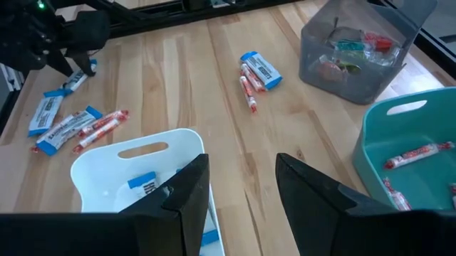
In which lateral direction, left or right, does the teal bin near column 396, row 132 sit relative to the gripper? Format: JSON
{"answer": "right"}

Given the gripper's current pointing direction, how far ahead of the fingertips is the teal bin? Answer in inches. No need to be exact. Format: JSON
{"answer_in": 7}

